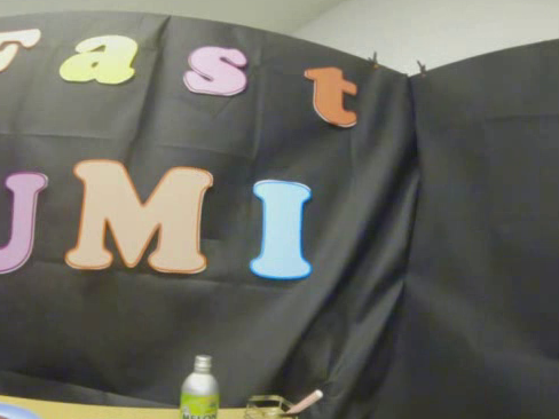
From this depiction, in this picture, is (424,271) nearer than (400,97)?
Yes

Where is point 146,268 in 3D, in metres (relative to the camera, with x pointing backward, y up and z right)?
(-0.877, -0.160, -0.330)

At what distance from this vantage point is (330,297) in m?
0.98

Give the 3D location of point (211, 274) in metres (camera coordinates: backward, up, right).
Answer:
(-0.926, -0.186, -0.172)

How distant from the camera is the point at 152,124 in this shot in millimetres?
995

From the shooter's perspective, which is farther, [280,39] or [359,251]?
[280,39]

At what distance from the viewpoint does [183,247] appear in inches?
36.18

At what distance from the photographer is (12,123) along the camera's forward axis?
868 mm

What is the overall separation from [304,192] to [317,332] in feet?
1.46

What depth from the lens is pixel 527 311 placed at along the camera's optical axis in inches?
27.67

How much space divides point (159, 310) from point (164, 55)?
0.90 meters

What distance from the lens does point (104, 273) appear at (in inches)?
33.16

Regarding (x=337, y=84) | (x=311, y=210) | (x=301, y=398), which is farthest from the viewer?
(x=337, y=84)

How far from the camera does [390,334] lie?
39.49 inches

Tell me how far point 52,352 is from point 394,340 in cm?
95.0

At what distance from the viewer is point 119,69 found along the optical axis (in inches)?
39.97

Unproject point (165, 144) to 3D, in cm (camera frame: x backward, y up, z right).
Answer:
(-98.6, 21.3, -29.9)

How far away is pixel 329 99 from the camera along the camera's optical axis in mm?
1222

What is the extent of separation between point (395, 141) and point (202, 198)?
65.8 cm

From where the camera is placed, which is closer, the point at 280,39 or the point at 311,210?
the point at 311,210

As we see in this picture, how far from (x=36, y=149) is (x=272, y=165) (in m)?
0.66

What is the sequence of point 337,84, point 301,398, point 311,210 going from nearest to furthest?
point 301,398
point 311,210
point 337,84

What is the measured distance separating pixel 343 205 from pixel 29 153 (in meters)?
0.90
